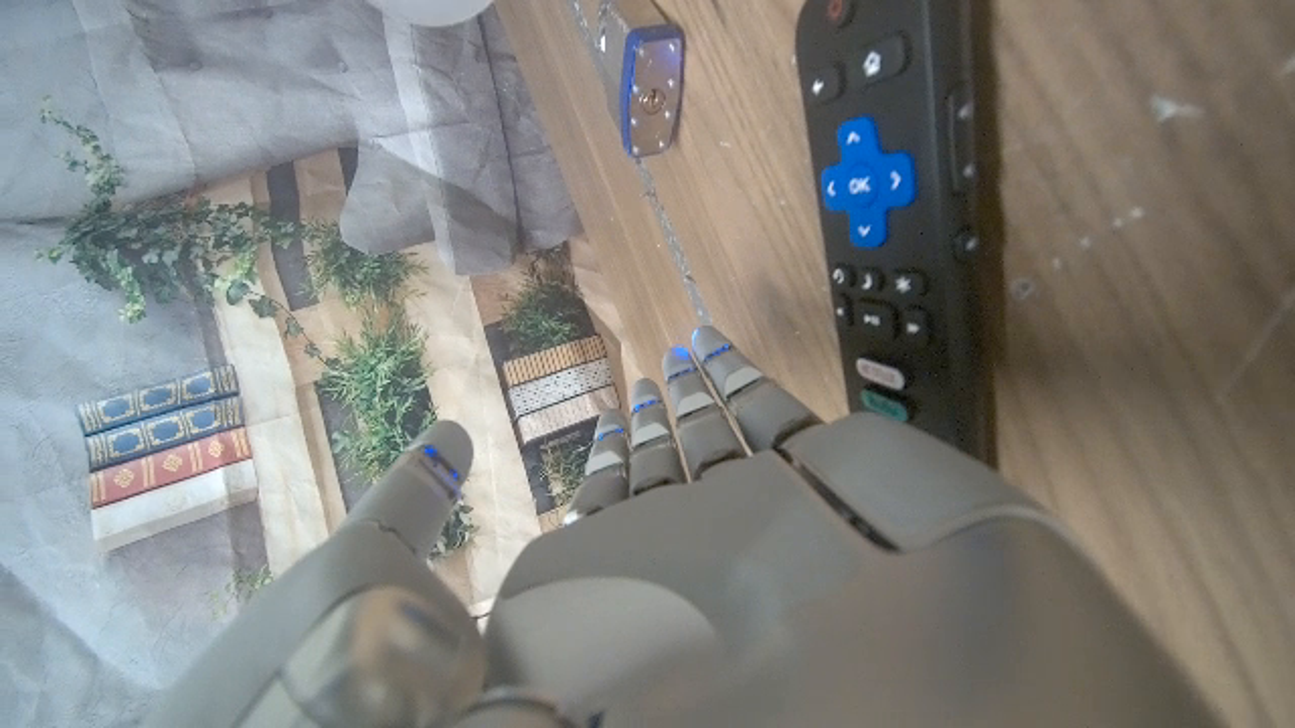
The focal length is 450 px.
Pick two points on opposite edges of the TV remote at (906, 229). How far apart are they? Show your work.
True size ≈ 3.6 cm
Edges: (825, 235), (972, 225)
Apparent size = √((972 - 825)² + (235 - 225)²) = 147 px
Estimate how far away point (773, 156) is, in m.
0.17
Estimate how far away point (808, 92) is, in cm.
11.6
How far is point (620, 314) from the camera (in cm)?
54.4
